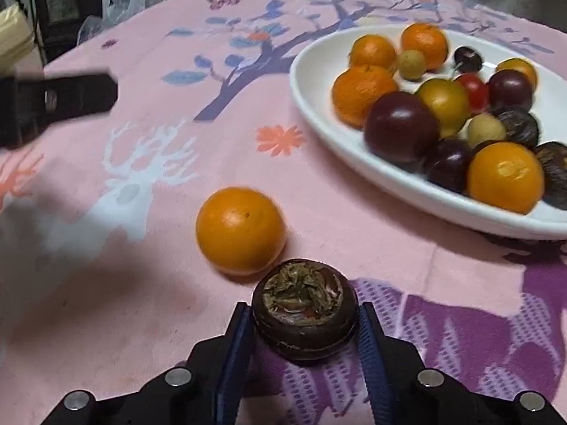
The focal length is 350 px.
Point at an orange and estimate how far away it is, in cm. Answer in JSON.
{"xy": [240, 231], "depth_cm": 13.3}
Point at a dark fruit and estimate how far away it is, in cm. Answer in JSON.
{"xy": [305, 317], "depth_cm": 10.9}
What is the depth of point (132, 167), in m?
0.202
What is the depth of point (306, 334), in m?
0.107
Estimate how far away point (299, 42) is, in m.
0.324
